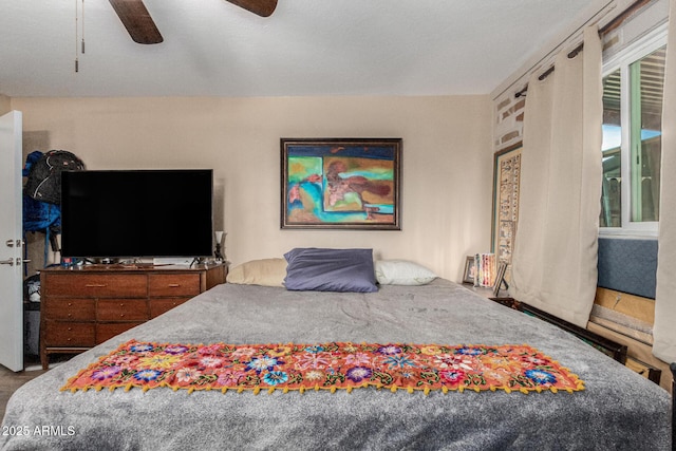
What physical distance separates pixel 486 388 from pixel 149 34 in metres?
2.01

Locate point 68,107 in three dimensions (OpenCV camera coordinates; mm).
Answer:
(-2548, -1117, 3334)

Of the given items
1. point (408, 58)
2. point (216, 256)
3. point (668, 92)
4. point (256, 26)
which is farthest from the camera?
point (216, 256)

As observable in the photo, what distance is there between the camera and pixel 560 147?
2027 mm

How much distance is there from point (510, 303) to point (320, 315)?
1.50 metres

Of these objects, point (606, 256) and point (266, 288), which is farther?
point (266, 288)

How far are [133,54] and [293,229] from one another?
181 centimetres

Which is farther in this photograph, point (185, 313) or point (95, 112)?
point (95, 112)

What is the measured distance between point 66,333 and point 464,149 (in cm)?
371

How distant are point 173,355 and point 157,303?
169cm

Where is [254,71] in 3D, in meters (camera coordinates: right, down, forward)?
(-0.66, -1.21, 2.78)

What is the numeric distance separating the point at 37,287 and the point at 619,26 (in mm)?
4454

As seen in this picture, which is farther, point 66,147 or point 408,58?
point 66,147

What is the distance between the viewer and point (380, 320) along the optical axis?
184 cm

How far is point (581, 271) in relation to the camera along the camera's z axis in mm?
1828

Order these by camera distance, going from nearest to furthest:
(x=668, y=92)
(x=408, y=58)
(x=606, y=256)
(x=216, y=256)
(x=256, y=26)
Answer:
(x=668, y=92) → (x=606, y=256) → (x=256, y=26) → (x=408, y=58) → (x=216, y=256)

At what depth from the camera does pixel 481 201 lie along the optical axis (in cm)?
329

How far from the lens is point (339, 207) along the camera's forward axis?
324cm

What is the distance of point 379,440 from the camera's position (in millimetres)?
966

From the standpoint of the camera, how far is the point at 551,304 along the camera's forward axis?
209 cm

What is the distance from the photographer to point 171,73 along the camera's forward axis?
111 inches

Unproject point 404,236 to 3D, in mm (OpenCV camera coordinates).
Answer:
(616, 98, 3293)

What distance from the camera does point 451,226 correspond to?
3299 millimetres
